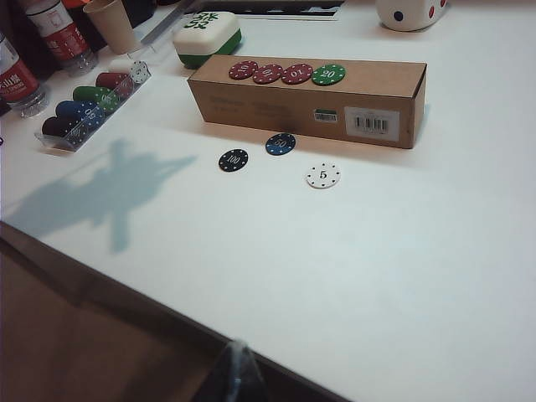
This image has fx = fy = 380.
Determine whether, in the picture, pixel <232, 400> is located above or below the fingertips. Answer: below
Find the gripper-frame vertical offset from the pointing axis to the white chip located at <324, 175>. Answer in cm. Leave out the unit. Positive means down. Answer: 11.9
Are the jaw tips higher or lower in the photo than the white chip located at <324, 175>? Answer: lower
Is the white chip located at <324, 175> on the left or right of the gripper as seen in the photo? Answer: right
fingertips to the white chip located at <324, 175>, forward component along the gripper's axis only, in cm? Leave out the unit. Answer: 31.9
